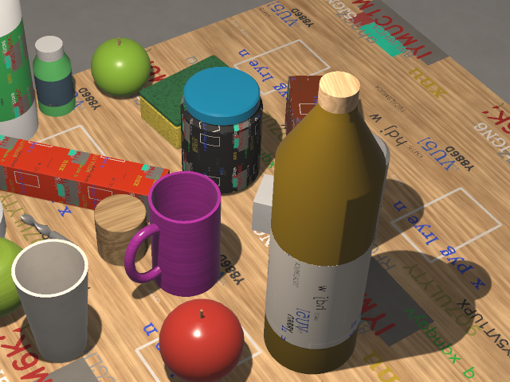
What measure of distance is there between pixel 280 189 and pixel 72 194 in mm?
339

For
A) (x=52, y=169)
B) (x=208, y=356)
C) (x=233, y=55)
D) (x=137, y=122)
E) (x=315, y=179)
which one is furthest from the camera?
(x=233, y=55)

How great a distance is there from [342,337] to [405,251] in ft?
0.57

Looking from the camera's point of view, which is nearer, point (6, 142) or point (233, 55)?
point (6, 142)

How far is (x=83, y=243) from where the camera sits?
3.491ft

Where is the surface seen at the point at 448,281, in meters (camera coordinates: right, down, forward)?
(0.193, 0.090, 1.045)

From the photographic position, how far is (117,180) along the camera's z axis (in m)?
1.07

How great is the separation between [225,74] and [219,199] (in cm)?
17.1

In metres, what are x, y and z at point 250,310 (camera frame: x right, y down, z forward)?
(-0.004, 0.116, 1.011)

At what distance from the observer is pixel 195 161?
1088 mm

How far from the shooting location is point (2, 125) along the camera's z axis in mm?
1132

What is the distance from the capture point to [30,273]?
0.93m

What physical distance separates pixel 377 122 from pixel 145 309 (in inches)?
14.63

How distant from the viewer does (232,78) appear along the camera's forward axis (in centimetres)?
107.6

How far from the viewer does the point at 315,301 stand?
2.900 feet

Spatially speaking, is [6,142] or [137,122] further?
[137,122]

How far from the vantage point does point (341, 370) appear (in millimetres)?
966
